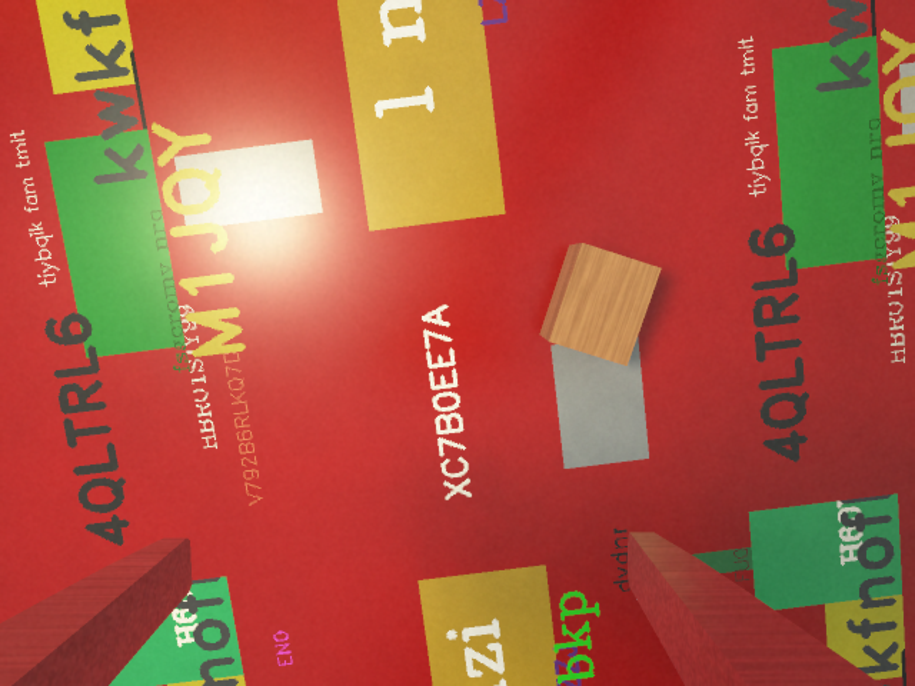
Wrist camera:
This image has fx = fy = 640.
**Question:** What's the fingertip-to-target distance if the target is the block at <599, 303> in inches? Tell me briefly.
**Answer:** About 4.6 inches straight-line.

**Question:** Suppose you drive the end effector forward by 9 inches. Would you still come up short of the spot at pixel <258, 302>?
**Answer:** No.

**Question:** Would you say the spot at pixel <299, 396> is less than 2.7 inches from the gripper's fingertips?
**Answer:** No.

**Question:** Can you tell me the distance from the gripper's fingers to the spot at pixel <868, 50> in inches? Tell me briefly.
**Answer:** It's 9.2 inches.

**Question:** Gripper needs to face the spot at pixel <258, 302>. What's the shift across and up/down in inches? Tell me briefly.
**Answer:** Go 2.5 inches left and 1.9 inches up.

